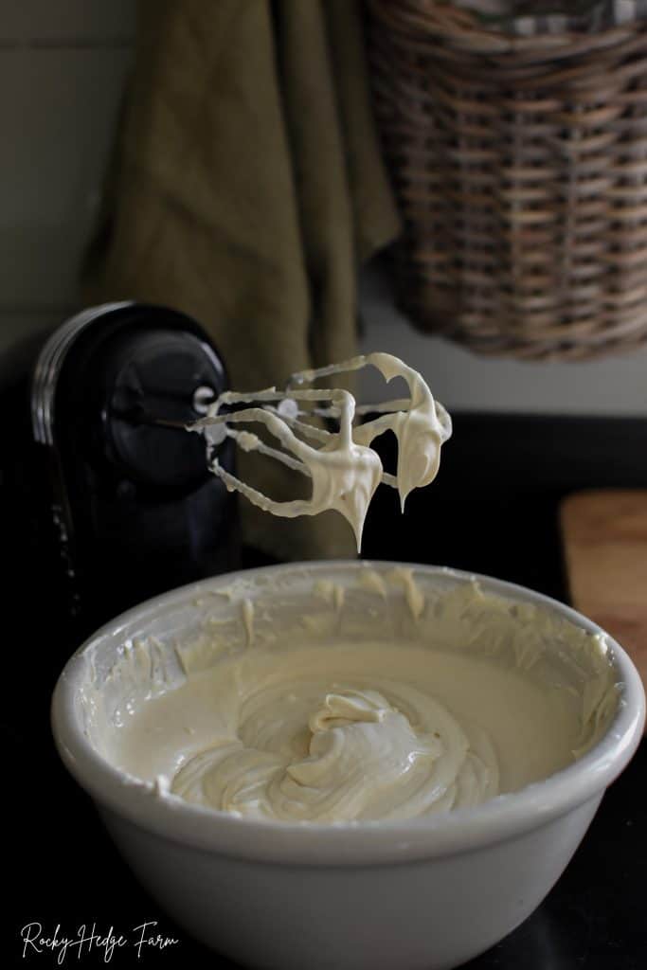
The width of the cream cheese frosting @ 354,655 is 20.1cm.
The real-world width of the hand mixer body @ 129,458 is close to 9.0cm.
